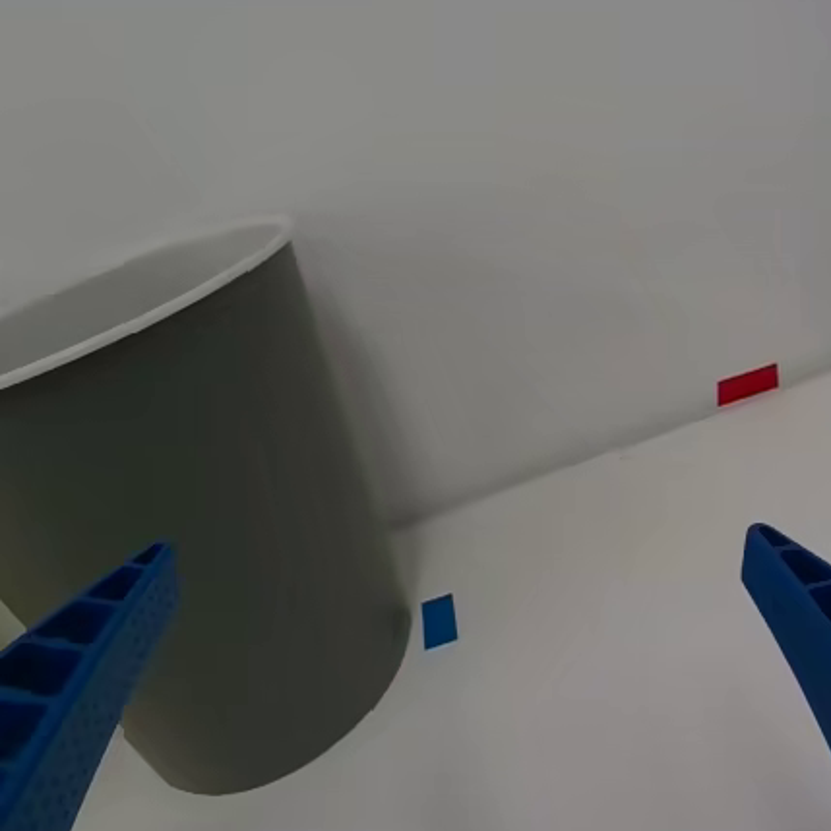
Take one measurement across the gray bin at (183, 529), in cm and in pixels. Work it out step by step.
Real size ~ 28.2 cm
Edge pixels: (97, 274), (266, 783)
Size in the image = sqrt((266 - 97)**2 + (783 - 274)**2) = 536 px
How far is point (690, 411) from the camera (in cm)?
53.0
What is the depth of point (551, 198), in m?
0.462
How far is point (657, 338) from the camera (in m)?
0.506
